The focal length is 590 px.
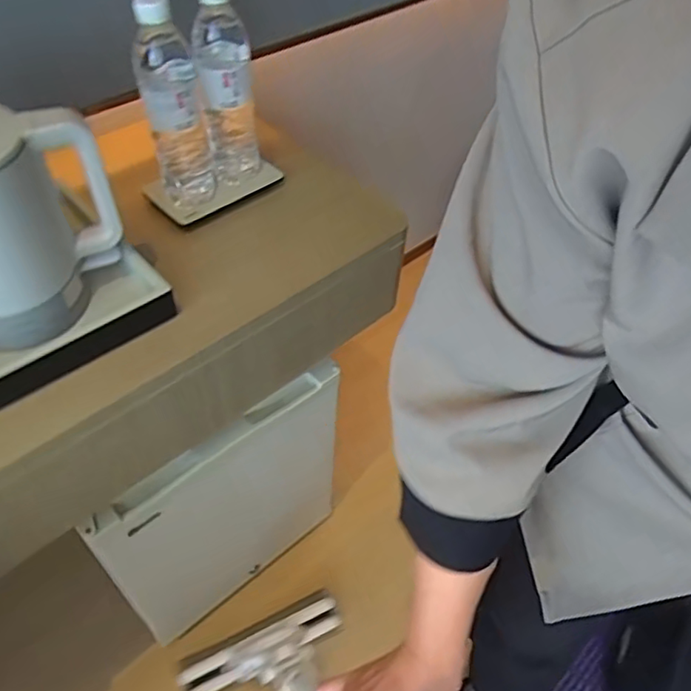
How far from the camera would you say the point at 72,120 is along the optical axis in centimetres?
51.6

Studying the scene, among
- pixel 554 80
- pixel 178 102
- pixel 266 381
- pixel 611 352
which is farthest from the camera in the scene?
pixel 266 381

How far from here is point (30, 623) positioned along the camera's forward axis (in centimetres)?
103.0

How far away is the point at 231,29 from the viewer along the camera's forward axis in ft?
2.113

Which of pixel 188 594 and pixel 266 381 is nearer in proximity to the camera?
pixel 266 381

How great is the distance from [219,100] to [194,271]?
197 mm

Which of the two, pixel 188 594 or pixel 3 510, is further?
pixel 188 594

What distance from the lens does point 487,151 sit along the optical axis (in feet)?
1.054

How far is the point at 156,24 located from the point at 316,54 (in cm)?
32.1

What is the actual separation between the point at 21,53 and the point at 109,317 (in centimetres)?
41.8

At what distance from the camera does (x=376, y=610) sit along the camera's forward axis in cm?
113.1

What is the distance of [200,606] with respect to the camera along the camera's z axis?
1.038 m

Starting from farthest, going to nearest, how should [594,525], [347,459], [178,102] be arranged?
[347,459] > [178,102] > [594,525]

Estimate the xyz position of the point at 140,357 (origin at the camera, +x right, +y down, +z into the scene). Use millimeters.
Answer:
(-205, 12, 587)

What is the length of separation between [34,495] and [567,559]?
0.498 metres

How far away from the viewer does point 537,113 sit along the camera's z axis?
0.756 feet

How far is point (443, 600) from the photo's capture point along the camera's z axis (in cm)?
42.4

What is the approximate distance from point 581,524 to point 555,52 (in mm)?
409

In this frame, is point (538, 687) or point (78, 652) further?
point (78, 652)

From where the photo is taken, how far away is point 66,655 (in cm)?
105.3

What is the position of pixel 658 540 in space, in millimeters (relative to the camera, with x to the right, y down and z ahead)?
(246, 153, 465)

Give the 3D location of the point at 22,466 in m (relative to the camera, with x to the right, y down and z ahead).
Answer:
(-0.286, 0.107, 0.519)

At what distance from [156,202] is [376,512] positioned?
2.486 feet
